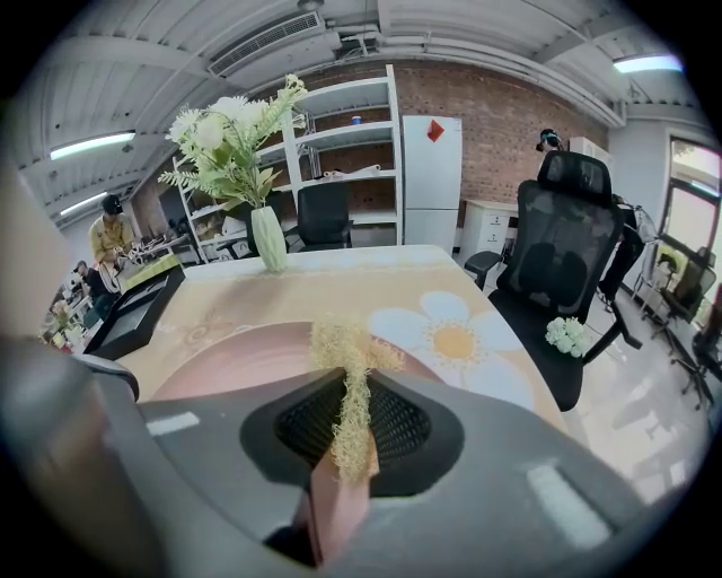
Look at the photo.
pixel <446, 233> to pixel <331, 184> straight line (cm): 119
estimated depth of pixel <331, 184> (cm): 135
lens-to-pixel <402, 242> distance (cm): 166
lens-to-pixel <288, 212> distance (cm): 190
